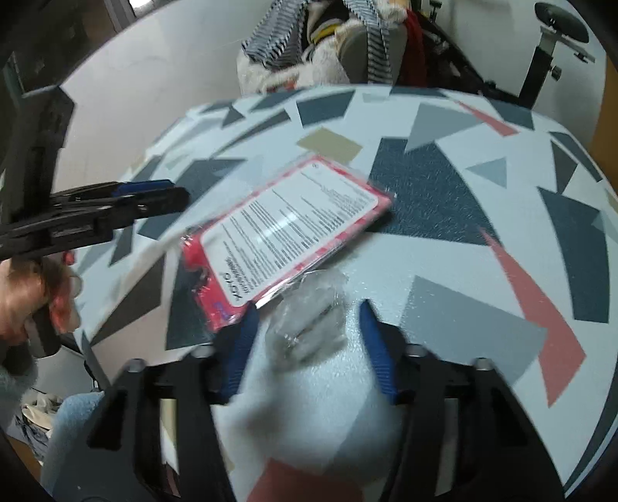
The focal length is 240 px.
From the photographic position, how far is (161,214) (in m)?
0.148

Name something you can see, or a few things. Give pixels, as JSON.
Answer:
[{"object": "crumpled clear plastic wrapper", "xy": [309, 324]}]

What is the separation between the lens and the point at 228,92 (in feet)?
2.885

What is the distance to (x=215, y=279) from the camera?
0.161 meters

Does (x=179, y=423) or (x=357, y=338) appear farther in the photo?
(x=357, y=338)

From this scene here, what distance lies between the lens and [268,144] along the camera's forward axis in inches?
11.34

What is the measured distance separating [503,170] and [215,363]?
0.923 feet

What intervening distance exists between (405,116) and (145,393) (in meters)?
0.357

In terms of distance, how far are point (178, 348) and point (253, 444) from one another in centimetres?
9.1

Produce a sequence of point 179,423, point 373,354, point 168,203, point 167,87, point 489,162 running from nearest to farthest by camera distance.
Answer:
point 179,423, point 373,354, point 168,203, point 489,162, point 167,87

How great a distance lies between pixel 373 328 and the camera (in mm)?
98

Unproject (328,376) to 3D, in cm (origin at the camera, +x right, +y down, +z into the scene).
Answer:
(1.1, 7.2, 11.9)

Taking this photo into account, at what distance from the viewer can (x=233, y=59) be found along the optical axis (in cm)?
77.3

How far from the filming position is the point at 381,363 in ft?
0.268

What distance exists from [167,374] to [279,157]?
0.806ft

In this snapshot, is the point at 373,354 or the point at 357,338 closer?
the point at 373,354

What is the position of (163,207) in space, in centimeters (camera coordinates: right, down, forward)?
(-10.5, -2.9, 14.6)

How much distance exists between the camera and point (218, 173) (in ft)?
0.903
